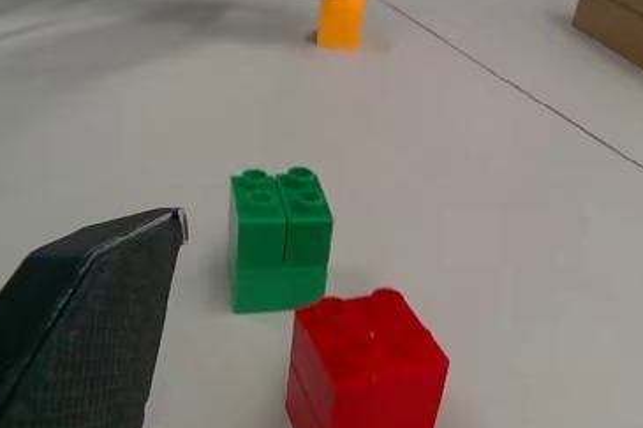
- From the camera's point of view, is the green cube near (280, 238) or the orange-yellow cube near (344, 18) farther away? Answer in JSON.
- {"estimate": "orange-yellow cube"}
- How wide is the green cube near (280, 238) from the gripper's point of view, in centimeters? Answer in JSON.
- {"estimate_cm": 3.2}
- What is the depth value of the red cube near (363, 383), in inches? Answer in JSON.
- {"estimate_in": 6.4}
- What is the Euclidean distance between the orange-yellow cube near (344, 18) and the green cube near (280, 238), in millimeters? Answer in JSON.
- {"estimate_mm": 298}
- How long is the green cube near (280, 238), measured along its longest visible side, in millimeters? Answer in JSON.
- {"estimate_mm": 47}
